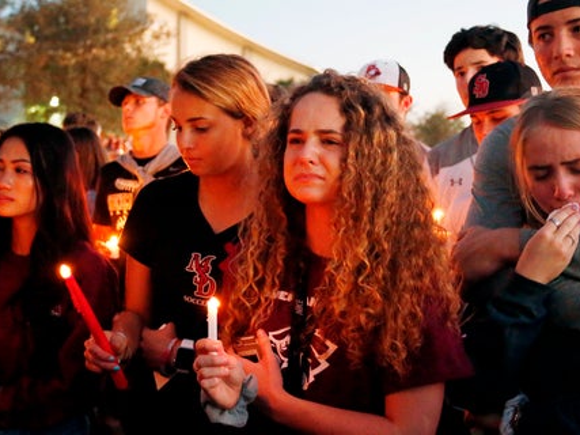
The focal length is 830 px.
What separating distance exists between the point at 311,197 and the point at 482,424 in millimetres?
937

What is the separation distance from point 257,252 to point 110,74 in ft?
105

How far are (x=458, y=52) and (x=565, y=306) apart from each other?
3318 mm

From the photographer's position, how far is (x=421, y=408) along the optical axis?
90.5 inches

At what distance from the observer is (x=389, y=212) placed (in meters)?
2.50

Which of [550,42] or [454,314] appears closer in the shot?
[454,314]

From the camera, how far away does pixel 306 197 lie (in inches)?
96.3

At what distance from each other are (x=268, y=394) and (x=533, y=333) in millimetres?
779

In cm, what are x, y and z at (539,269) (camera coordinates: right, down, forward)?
(70, 15, 232)

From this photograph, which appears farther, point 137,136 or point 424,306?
point 137,136

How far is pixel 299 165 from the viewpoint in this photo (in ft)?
7.98

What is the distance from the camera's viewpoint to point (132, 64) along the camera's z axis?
34.5 meters

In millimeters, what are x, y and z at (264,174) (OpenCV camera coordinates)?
(-85, -141, 2730)

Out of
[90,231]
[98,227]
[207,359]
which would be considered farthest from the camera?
[98,227]

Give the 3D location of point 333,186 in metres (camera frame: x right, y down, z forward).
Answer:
(0.13, -0.09, 2.47)

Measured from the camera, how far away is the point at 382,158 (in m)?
2.49

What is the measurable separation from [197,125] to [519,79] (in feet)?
6.57

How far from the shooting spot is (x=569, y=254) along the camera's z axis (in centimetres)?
233

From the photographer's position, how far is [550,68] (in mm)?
2948

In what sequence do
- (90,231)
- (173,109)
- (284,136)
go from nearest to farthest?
(284,136)
(173,109)
(90,231)

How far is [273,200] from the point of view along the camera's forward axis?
8.79 ft

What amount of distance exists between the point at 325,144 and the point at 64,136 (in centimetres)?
189

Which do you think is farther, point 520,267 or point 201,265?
point 201,265
